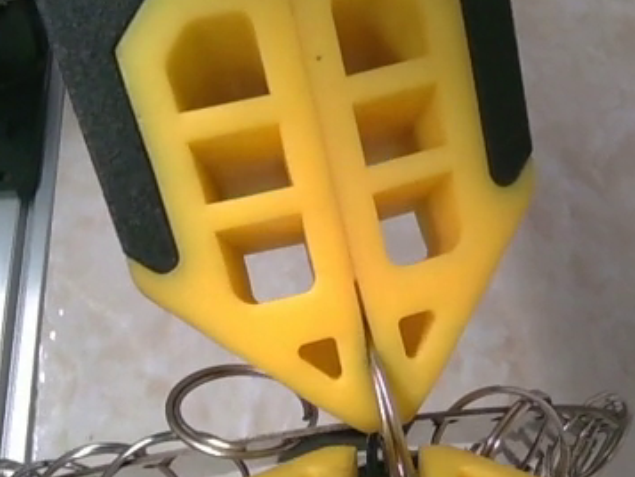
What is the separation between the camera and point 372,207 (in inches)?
3.33

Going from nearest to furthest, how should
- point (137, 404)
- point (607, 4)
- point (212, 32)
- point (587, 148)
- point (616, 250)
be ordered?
1. point (212, 32)
2. point (137, 404)
3. point (616, 250)
4. point (587, 148)
5. point (607, 4)

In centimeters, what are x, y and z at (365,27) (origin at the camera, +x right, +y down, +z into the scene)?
(0.6, -2.6, 8.7)

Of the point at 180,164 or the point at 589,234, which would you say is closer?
the point at 180,164

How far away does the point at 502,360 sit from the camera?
42.4 cm

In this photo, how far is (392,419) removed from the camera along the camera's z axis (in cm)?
9.0

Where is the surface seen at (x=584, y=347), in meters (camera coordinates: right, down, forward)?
(0.169, 0.069, 0.431)

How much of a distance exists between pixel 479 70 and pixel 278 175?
3.1cm

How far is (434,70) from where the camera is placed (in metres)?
0.081

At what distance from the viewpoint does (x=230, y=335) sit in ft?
0.284

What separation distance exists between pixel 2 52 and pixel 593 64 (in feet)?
1.373

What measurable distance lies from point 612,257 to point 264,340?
0.426 m

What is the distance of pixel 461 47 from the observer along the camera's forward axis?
81mm

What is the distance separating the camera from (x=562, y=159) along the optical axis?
49.0cm

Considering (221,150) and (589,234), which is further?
(589,234)

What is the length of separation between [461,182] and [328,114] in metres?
0.018

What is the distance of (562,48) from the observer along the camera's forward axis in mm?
536
